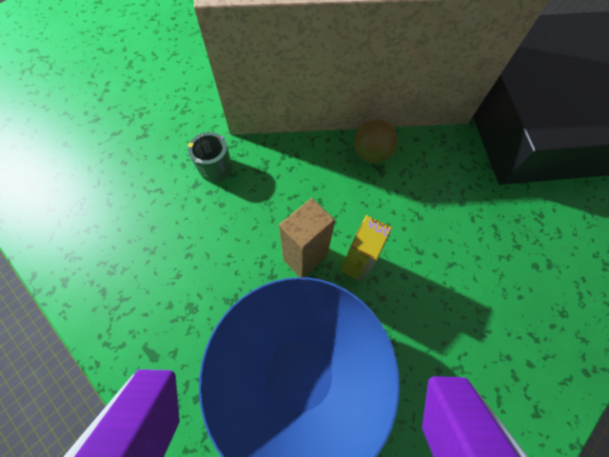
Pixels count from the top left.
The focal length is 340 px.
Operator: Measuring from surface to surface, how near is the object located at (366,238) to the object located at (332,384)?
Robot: about 2.5 centimetres
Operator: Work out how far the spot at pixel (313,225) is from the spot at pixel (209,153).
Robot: about 15.6 centimetres
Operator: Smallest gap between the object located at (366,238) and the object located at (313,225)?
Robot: about 1.6 centimetres
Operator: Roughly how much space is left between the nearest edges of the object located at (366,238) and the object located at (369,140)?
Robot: about 7.9 centimetres
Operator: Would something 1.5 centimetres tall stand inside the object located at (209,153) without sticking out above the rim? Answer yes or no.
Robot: yes
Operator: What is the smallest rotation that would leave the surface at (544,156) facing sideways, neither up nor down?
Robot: about 0°
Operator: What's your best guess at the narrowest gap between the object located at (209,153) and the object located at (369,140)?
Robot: about 11.6 centimetres
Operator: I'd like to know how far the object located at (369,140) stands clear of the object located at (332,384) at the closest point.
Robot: about 13.4 centimetres
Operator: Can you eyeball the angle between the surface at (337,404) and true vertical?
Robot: about 50°
